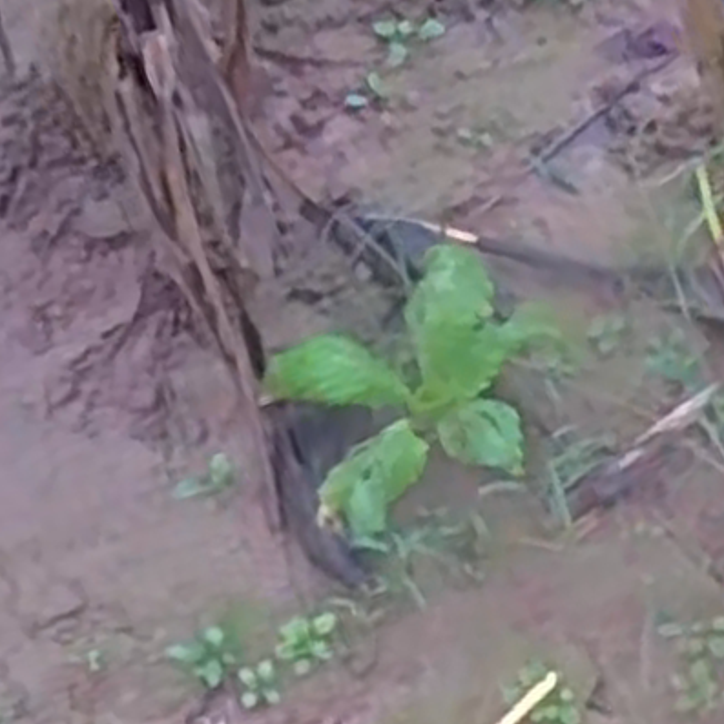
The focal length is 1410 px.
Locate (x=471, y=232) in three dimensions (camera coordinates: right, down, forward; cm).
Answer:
(11.8, -14.0, 152.6)

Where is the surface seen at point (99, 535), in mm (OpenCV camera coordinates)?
(-252, 166, 1360)

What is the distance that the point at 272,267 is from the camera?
148.2cm

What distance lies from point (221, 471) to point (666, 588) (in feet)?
1.45

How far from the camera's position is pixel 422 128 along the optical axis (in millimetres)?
1620

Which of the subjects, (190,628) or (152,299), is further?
(152,299)

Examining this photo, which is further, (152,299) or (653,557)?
(152,299)

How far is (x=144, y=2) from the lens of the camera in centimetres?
119.0

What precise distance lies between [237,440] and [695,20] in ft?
2.30

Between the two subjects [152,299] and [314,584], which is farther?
[152,299]

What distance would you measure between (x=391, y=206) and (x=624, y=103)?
30.0 cm

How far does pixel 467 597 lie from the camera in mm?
1266

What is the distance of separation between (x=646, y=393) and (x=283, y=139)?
1.653 feet

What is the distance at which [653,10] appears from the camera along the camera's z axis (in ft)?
5.56

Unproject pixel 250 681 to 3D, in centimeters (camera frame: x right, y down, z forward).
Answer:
(-9.6, 27.6, 122.1)

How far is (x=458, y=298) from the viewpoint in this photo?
140.3cm

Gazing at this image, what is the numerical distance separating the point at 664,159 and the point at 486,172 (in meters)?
0.20

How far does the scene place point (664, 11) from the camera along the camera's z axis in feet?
5.55

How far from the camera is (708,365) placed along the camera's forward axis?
139.0cm

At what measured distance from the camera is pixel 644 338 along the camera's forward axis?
140.7 cm

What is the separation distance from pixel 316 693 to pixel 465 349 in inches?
14.22
